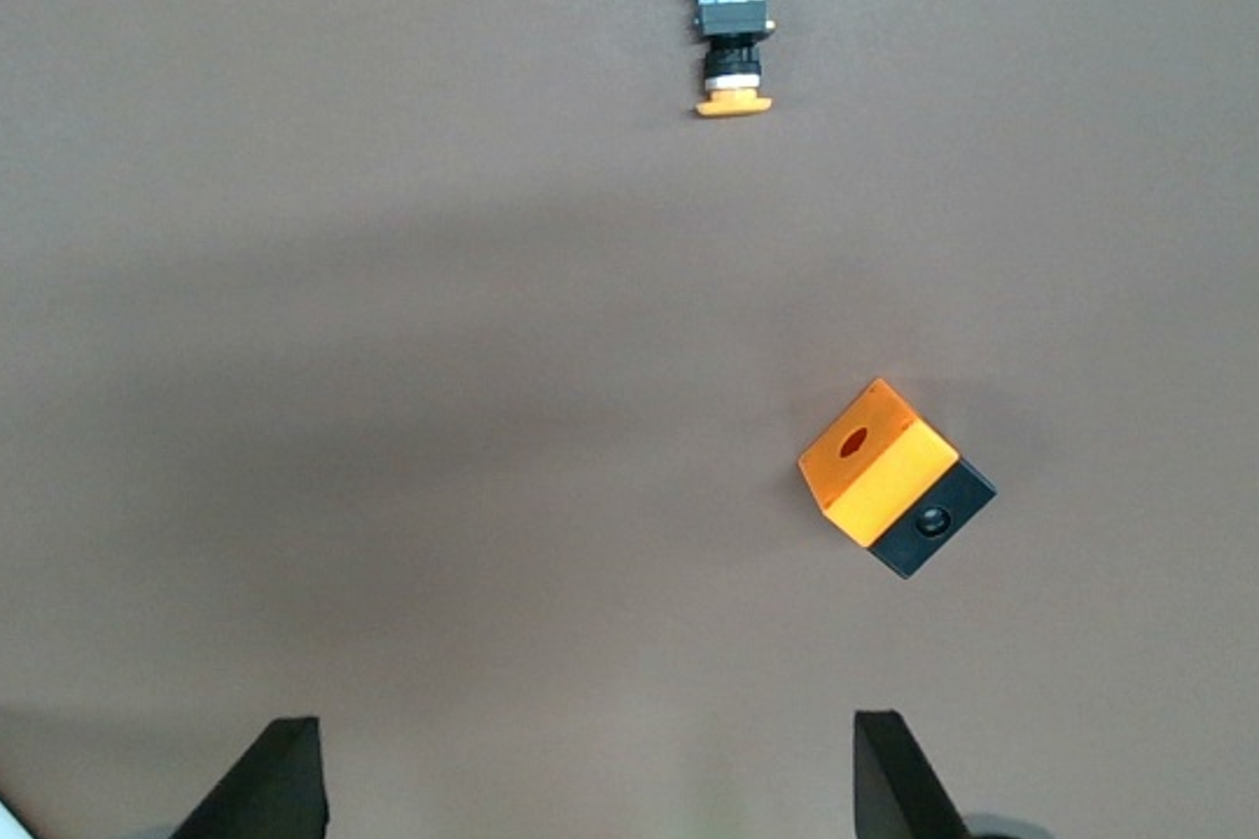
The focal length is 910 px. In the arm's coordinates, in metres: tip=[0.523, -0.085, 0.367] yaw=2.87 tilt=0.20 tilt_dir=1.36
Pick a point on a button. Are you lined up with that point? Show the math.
Button: pixel (729, 29)
Where the gripper would land: (613, 307)
Error right in the picture ≈ 0.060 m
Error up in the picture ≈ 0.145 m
Picture right, in the arm's axes = (cos(yaw), sin(yaw)) = (cos(2.87), sin(2.87)) = (-0.963, 0.268)
Picture up, in the arm's axes = (-sin(yaw), cos(yaw)) = (-0.268, -0.963)
Move = error right * picture right + error up * picture up = 0.060 * (-0.963, 0.268) + 0.145 * (-0.268, -0.963) = (-0.097, -0.124) m
Goal = tip + move = (0.523, -0.085) + (-0.097, -0.124) = (0.426, -0.209) m
Length of the move = sqrt((-0.097)^2 + (-0.124)^2) = 0.157 m
Lined up (within 0.02 m)? 0.157 >= 0.02, so no
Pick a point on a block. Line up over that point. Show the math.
Block: pixel (888, 475)
Where the gripper would land: (613, 307)
Error right in the picture ≈ 0.144 m
Error up in the picture ≈ -0.077 m
Picture right, in the arm's axes = (cos(yaw), sin(yaw)) = (cos(2.87), sin(2.87)) = (-0.963, 0.268)
Picture up, in the arm's axes = (-sin(yaw), cos(yaw)) = (-0.268, -0.963)
Move = error right * picture right + error up * picture up = 0.144 * (-0.963, 0.268) + (-0.077) * (-0.268, -0.963) = (-0.118, 0.113) m
Goal = tip + move = (0.523, -0.085) + (-0.118, 0.113) = (0.405, 0.028) m
Length of the move = sqrt((-0.118)^2 + 0.113^2) = 0.163 m
Lined up already (within 0.02 m)? 0.163 >= 0.02, so no
